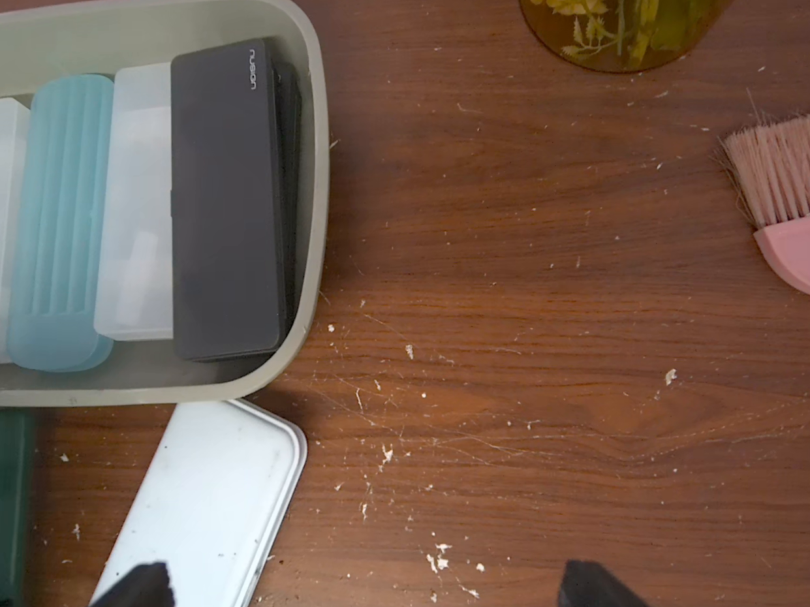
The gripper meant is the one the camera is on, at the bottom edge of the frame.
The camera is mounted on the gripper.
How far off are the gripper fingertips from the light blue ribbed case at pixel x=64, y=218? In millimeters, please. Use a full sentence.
The distance from the fingertips to the light blue ribbed case at pixel x=64, y=218 is 348 millimeters.
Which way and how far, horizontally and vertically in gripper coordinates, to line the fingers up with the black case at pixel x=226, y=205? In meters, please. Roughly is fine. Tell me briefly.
You'd move 0.08 meters to the left and 0.03 meters up.
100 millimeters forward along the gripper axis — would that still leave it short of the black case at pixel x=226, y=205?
Yes
